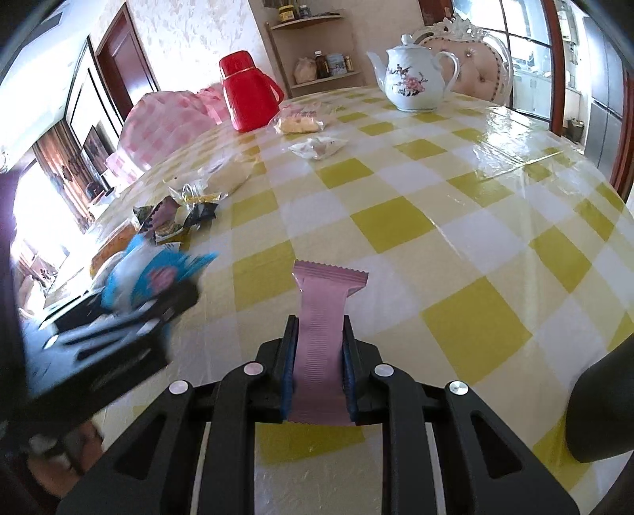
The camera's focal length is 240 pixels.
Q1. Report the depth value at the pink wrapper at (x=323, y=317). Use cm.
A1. 10.3 centimetres

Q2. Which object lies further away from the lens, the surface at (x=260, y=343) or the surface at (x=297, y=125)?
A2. the surface at (x=297, y=125)

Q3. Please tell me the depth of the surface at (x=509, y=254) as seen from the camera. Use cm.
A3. 14.2 centimetres

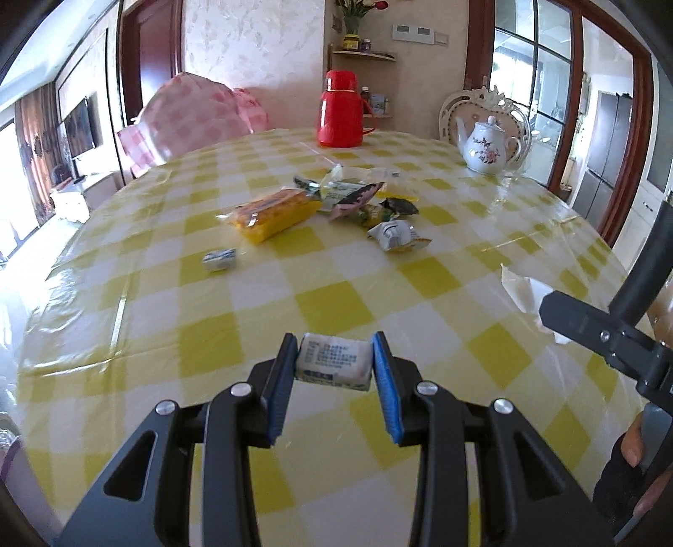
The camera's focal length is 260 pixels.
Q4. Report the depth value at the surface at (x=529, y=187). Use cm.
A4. 58.8 centimetres

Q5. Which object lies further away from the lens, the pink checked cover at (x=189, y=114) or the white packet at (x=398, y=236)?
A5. the pink checked cover

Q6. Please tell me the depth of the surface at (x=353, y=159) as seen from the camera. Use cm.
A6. 57.8 centimetres

